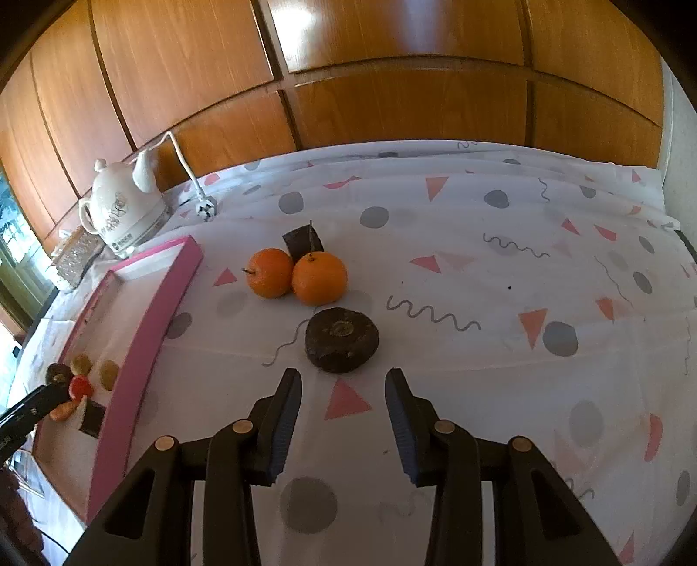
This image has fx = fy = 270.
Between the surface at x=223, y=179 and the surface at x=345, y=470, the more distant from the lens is the surface at x=223, y=179.
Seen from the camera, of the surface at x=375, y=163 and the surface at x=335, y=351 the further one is the surface at x=375, y=163.
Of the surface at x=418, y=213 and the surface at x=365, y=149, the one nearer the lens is the surface at x=418, y=213.
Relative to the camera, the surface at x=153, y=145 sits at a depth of 38.4 centimetres.
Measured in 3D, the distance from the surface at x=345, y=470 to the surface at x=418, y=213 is 23.2 centimetres.
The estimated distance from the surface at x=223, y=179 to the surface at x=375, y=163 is 26.1 centimetres.
